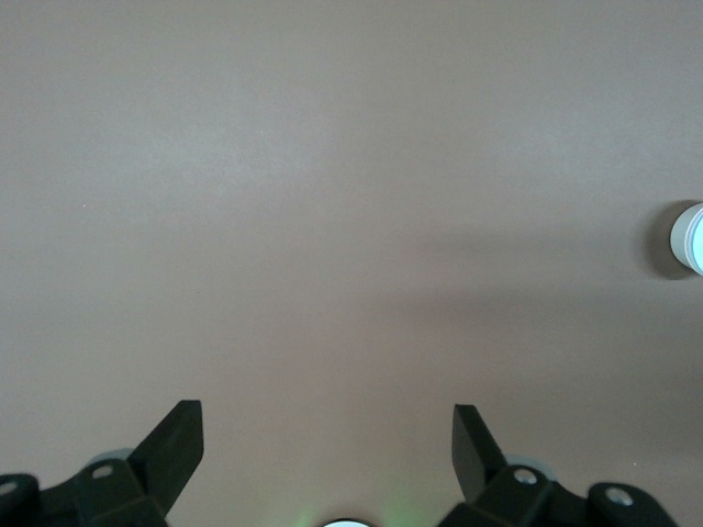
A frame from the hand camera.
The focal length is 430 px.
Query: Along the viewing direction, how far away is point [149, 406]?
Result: It's about 67.4 cm away.
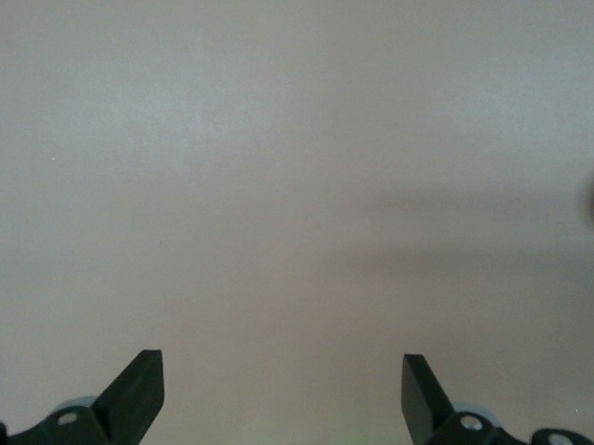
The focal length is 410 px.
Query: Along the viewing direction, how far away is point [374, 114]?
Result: It's about 60.7 cm away.
